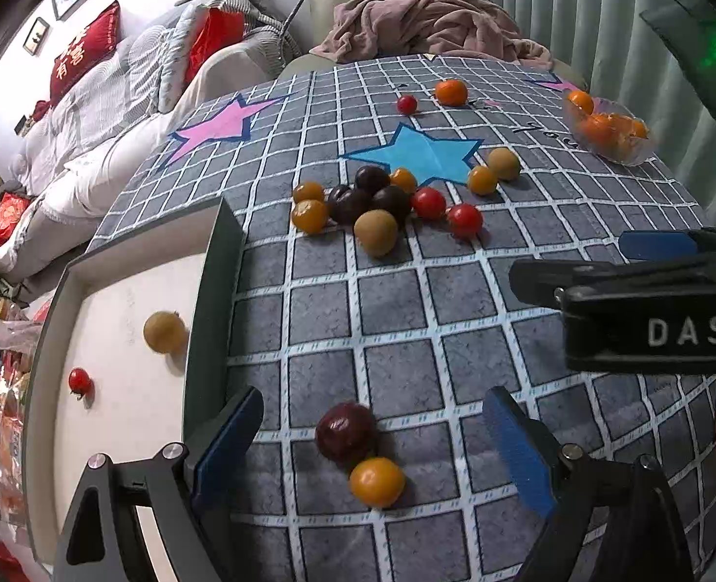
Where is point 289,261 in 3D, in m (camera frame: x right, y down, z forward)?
(-0.043, -0.019, 0.186)

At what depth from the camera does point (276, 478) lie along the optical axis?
0.379 ft

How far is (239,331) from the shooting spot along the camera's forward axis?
0.16 m

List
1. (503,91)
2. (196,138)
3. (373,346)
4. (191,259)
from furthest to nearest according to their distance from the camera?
(196,138)
(503,91)
(191,259)
(373,346)

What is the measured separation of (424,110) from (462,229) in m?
0.21

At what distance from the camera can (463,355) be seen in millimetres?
138

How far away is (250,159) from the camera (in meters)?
0.28

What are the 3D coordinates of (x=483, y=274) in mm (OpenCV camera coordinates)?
(71, -10, 161)

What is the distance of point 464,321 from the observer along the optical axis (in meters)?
0.15

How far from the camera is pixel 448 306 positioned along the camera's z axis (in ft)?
0.50

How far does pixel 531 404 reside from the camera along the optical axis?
117mm

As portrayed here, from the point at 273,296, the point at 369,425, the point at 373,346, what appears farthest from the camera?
the point at 273,296

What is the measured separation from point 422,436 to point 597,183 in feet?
0.87

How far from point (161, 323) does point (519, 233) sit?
22.6 centimetres

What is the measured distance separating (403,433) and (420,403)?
1.6 centimetres

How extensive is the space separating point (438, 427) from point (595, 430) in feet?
0.27

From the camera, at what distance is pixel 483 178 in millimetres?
188

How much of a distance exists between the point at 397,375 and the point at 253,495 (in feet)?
0.30

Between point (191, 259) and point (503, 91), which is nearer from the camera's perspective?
point (191, 259)

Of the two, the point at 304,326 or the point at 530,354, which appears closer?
the point at 530,354

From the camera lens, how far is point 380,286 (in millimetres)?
166

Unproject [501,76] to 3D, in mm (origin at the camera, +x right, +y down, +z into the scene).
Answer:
(235, -366, 370)

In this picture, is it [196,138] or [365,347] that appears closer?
[365,347]
